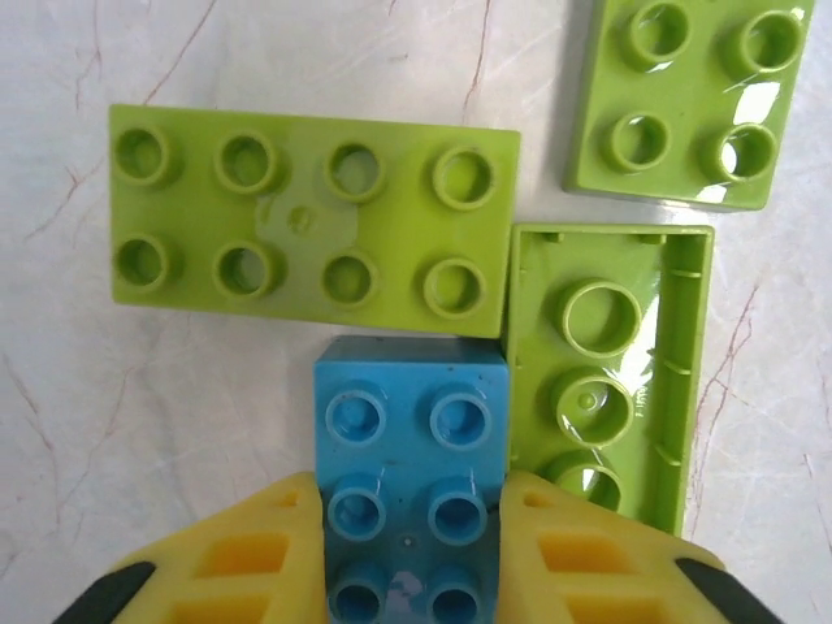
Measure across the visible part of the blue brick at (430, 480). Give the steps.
Actual span ≈ 3.0 cm
Opposite edges: (317, 480), (503, 480)
Span in pixels = 503 − 317 = 186 px
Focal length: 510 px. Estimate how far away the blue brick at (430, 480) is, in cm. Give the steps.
Distance from the camera = focal length × actual span / span in pixels = 510 × 3.0 / 186 = 8.2 cm
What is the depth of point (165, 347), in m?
0.10
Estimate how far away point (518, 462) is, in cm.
9.4
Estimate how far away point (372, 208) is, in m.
0.08
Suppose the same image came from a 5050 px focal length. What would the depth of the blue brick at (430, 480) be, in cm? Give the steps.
Distance from the camera = focal length × actual span / span in pixels = 5050 × 3.0 / 186 = 81.5 cm
